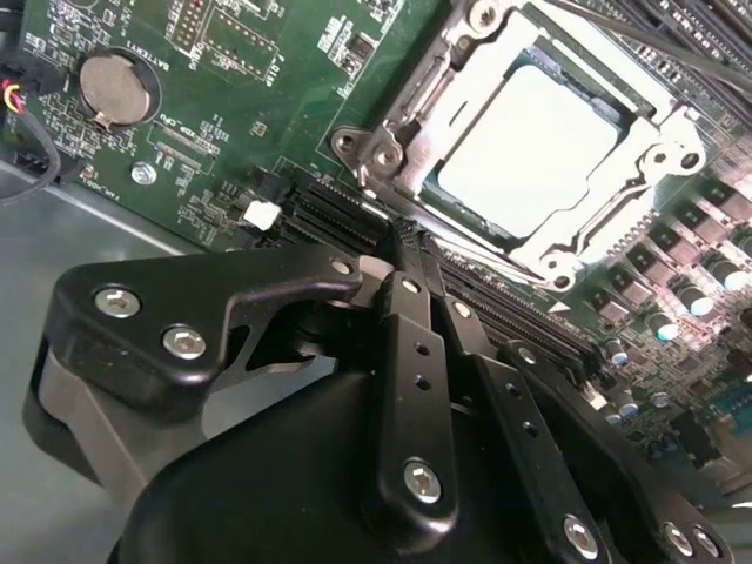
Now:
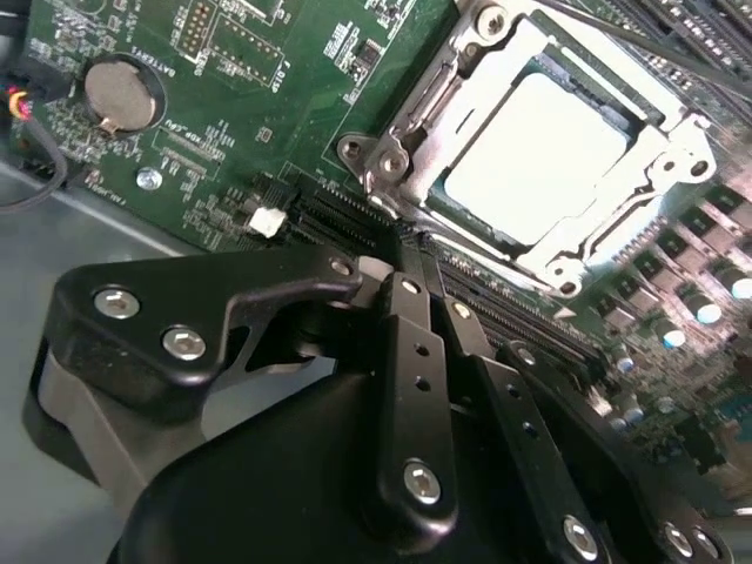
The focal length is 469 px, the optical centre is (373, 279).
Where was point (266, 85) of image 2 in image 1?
[260, 78]
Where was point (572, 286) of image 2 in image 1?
[566, 279]
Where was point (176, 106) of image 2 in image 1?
[171, 100]
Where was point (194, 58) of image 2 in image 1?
[188, 52]
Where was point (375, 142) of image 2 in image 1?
[369, 136]
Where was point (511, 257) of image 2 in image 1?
[505, 251]
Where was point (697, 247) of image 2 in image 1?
[689, 240]
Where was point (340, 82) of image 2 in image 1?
[333, 76]
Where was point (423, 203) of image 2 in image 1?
[417, 197]
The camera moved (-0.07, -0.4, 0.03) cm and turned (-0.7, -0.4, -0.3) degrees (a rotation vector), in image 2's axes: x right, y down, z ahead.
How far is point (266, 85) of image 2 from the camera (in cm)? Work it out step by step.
In image 1: (260, 78)
Lens distortion: small
Corrected for the turn = (260, 78) rotated by (0.7, 0.4, 0.3) degrees = (264, 71)
Disparity in y = 71 - 85 = -14 px
Pixels from centre = 71 - 279 = -208 px
Depth = (focal length * move down - pixels from centre * move ahead) / disparity = (469 * (-0.4) - (-208) * 0.03) / (-14) = (-187.6 - (-6.24)) / (-14) = -181.36 / (-14) = 13.0 cm
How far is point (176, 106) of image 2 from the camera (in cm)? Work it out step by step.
In image 1: (171, 100)
Lens distortion: small
Corrected for the turn = (171, 100) rotated by (0.7, 0.4, 0.3) degrees = (175, 93)
Disparity in y = 93 - 106 = -13 px
Pixels from centre = 93 - 279 = -186 px
Depth = (focal length * move down - pixels from centre * move ahead) / disparity = (469 * (-0.4) - (-186) * 0.03) / (-13) = (-187.6 - (-5.58)) / (-13) = -182.02 / (-13) = 14.0 cm
